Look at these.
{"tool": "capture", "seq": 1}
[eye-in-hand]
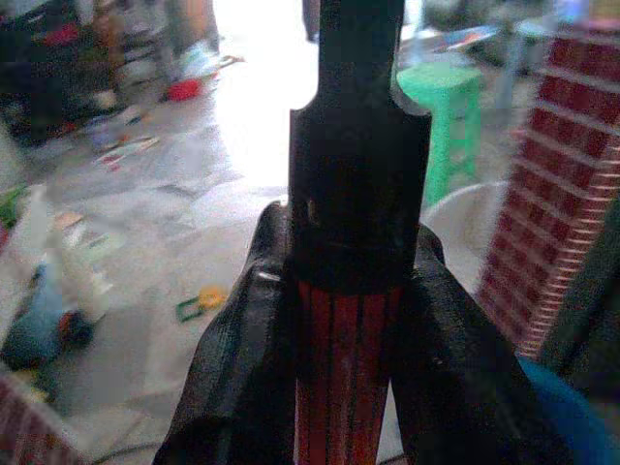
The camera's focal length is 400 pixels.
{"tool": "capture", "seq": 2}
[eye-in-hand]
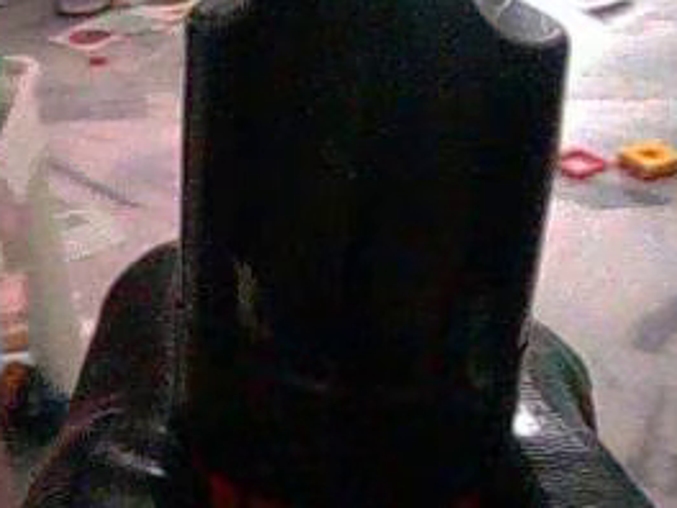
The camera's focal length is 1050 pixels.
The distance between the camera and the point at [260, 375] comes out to 62 millimetres.
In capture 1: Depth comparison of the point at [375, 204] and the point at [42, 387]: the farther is the point at [42, 387].
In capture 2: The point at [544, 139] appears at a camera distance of 63 millimetres.
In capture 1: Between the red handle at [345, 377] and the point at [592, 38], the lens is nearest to the red handle at [345, 377].
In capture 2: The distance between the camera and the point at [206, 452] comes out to 66 millimetres.
